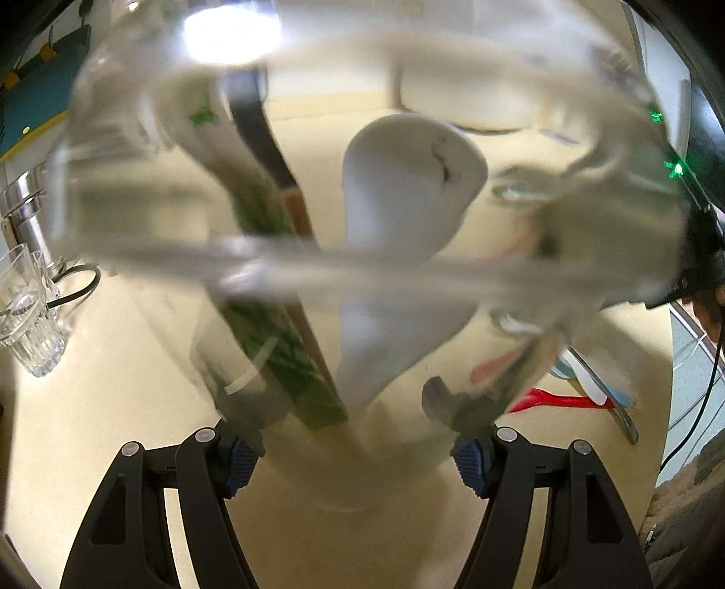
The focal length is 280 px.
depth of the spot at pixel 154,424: 13.3 cm
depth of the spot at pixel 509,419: 15.1 cm
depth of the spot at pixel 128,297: 22.0 cm
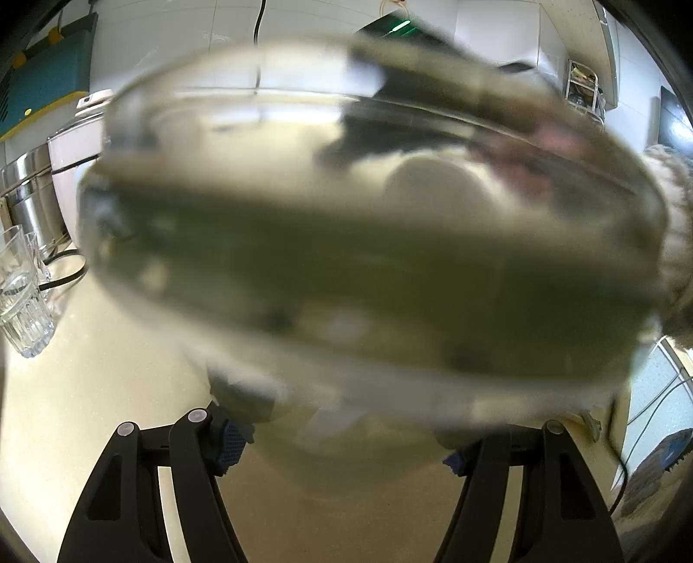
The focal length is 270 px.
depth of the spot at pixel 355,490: 11.6 cm
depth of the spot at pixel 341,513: 10.5 cm
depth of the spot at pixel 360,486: 11.8 cm
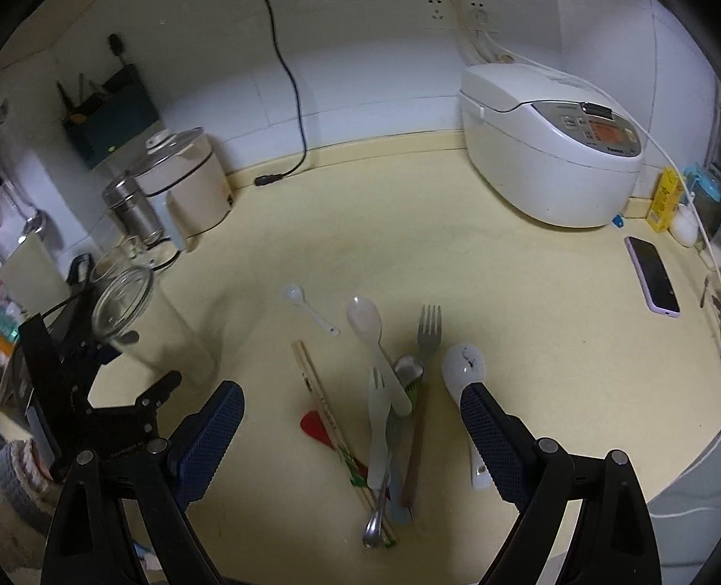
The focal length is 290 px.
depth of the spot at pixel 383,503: 19.6 cm
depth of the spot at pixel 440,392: 25.7 cm
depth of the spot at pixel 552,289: 30.6 cm
